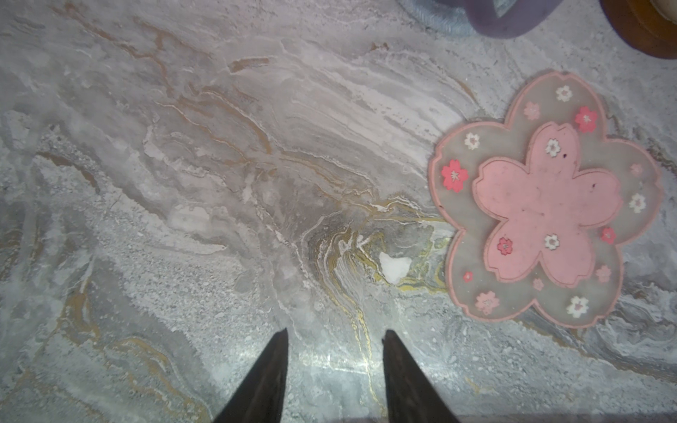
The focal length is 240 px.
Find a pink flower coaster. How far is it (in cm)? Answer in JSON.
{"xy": [546, 201], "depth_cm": 15.4}
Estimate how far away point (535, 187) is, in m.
0.153
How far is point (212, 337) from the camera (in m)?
0.149
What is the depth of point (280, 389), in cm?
8.2
